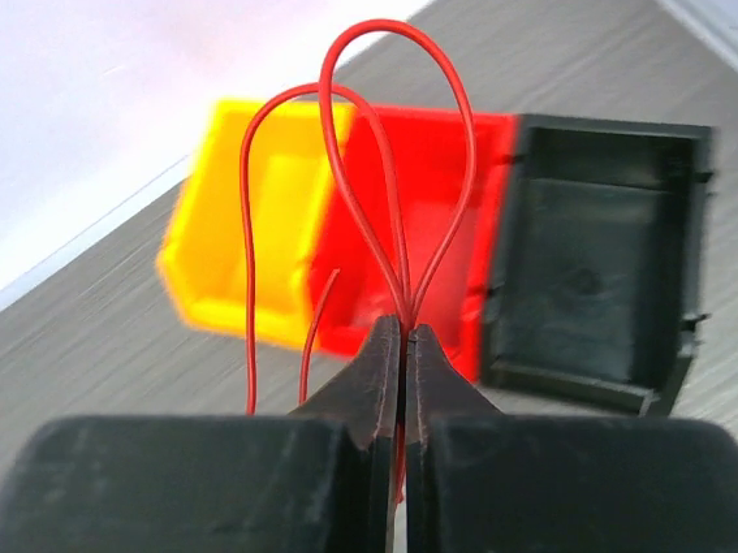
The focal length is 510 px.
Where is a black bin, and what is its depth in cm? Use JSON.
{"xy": [591, 314], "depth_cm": 36.7}
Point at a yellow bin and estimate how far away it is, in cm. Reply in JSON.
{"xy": [201, 260], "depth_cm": 39.9}
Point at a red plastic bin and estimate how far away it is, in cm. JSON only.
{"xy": [427, 138], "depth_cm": 38.6}
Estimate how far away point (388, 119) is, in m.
0.372
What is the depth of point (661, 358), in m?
0.319
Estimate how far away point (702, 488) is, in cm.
3.2
